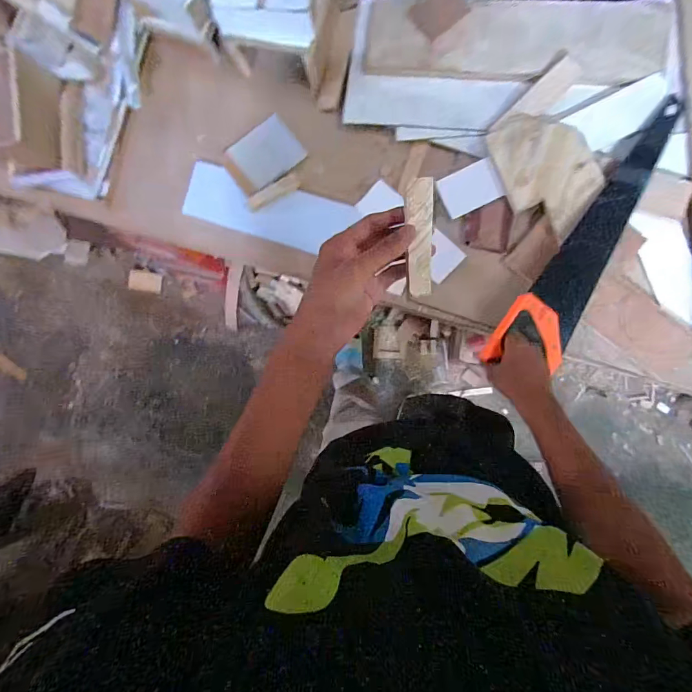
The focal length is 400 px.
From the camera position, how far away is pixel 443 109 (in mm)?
672

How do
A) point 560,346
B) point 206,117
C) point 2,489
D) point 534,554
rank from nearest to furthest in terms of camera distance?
point 534,554, point 560,346, point 206,117, point 2,489

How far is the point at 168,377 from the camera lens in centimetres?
161.4

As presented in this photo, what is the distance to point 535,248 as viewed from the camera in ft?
2.123

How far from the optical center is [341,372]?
4.826ft

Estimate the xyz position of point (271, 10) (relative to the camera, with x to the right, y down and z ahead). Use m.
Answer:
(-0.113, -0.509, 0.603)

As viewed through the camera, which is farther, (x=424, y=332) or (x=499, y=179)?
(x=424, y=332)

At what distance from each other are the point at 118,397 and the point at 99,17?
1308 mm

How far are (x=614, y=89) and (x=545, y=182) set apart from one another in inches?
6.87

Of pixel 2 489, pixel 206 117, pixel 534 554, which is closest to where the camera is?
pixel 534 554

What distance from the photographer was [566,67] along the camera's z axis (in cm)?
63.1

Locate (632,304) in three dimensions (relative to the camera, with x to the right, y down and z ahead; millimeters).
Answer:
(464, -67, 643)

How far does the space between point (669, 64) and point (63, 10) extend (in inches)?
38.47

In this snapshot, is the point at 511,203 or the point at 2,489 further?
the point at 2,489

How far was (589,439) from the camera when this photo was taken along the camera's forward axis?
1421 millimetres

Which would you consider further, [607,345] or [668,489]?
[668,489]

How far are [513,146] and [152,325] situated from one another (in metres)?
1.444

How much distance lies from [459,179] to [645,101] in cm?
29.1

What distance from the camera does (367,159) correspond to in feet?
2.354

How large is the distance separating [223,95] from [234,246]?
1.836 ft

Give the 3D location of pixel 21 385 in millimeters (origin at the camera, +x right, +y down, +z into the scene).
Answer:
(-1399, 171, 1715)

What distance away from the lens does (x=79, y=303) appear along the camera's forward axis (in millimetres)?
1631

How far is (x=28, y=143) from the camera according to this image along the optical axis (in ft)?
2.115
